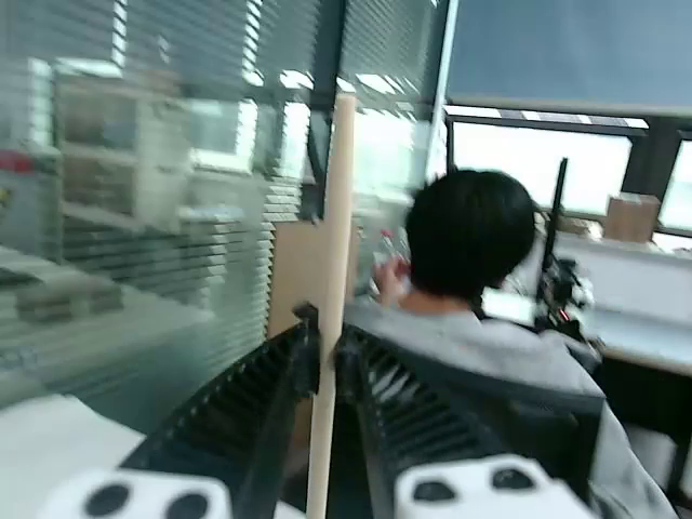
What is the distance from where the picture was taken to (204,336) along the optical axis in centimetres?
106.4

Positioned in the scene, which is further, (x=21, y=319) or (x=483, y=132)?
(x=483, y=132)

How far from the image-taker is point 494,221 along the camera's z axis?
28.12 inches

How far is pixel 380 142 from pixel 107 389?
112.8cm

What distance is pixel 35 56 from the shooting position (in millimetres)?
702

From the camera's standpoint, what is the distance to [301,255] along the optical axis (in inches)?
50.07

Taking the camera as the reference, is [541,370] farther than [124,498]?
Yes

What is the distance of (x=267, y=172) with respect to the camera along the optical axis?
1184 millimetres

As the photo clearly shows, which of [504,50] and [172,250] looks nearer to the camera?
[172,250]

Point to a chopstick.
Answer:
(337, 207)

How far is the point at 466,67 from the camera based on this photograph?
190.9cm

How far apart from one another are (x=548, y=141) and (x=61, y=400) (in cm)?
186.0

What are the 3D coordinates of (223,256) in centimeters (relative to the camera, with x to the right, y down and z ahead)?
(-29.5, -0.7, 107.9)

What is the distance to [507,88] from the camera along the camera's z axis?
6.099ft

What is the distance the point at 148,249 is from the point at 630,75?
1665 millimetres

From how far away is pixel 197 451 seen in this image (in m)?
0.09

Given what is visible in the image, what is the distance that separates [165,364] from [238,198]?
38.9 centimetres

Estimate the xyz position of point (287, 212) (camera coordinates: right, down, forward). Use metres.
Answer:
(-0.178, -0.122, 1.249)
